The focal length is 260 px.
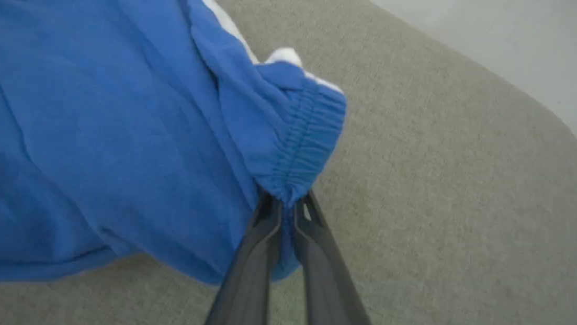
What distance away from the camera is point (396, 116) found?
0.206 m

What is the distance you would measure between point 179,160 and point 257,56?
0.377 feet

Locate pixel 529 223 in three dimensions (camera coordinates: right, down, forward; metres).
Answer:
(0.190, 0.048, 0.199)

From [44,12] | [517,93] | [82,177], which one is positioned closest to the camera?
[82,177]

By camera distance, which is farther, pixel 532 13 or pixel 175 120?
pixel 532 13

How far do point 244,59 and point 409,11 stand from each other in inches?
15.02

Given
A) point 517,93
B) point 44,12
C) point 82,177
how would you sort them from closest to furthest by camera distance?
point 82,177 < point 44,12 < point 517,93

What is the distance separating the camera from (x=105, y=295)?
0.122m

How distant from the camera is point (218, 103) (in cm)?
13.0

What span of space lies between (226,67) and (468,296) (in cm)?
19.7

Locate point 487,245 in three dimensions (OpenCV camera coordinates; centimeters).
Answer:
(13.9, 5.8, 17.9)

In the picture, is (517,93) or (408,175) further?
(517,93)

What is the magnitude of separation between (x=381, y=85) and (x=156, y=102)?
0.579 feet

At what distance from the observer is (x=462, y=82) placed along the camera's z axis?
261mm

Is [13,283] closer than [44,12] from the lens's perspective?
Yes

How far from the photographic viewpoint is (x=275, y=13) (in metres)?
0.228

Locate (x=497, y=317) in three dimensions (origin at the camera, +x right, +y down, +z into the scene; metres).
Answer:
(0.133, 0.099, 0.161)

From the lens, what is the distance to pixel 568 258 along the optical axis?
0.197 m

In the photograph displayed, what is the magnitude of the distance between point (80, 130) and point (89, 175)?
0.023 meters

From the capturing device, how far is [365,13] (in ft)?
0.906

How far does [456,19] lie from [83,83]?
452mm

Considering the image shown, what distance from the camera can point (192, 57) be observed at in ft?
0.443

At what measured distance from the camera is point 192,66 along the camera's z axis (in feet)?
0.439
